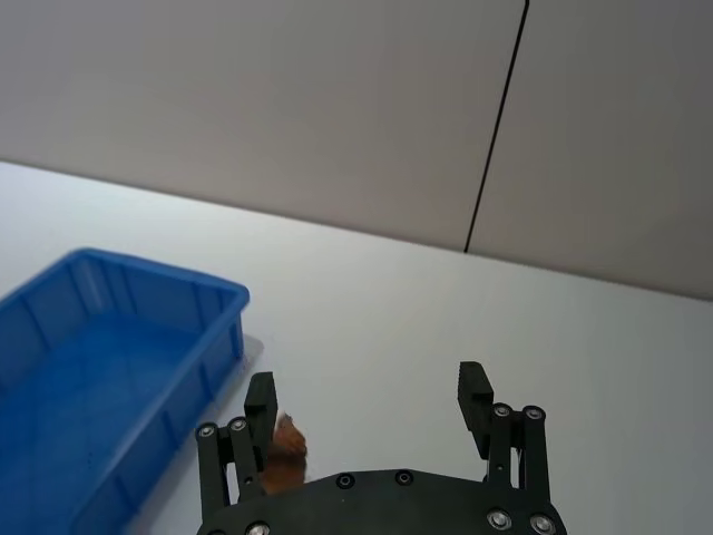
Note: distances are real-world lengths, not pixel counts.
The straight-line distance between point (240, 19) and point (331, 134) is 15.8 cm.
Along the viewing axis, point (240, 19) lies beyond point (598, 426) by 11.6 cm.
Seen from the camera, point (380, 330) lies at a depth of 44.1 cm.
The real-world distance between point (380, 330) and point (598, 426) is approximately 20.7 cm.
